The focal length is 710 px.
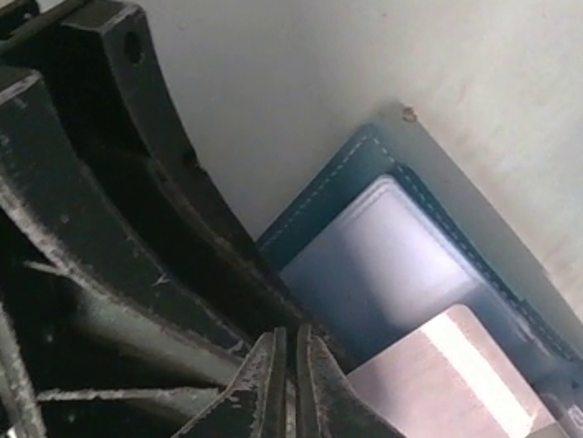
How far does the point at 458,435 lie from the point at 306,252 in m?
0.06

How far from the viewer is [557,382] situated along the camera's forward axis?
17.0cm

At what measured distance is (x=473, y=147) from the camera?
17.3cm

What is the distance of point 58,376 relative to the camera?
0.17 metres

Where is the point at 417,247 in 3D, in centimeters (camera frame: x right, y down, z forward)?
(3.1, 0.7, 17.8)

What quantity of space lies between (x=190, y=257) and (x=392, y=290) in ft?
0.17

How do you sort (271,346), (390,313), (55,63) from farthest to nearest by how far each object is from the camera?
(390,313) → (55,63) → (271,346)

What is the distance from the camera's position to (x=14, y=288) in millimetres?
154

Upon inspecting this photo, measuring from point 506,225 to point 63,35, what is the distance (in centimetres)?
11.2

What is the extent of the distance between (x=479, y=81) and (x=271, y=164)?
6.4 centimetres

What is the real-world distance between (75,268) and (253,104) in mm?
80

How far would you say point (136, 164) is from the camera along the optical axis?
0.573ft

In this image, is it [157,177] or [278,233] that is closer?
[157,177]

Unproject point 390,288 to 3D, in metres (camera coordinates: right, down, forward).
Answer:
(0.026, 0.018, 0.184)

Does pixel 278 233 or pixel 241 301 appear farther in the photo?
pixel 278 233

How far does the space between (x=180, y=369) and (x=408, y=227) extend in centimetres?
6.6

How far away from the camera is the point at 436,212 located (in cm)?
17.6

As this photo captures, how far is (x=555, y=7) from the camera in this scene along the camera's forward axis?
0.15 m

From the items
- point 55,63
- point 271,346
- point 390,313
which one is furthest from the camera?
point 390,313

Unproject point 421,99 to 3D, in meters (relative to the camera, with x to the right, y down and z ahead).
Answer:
(0.032, -0.029, 0.177)

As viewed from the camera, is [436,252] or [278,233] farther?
[278,233]

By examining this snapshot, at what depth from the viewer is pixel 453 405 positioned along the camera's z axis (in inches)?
6.98

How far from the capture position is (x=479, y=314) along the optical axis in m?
0.17
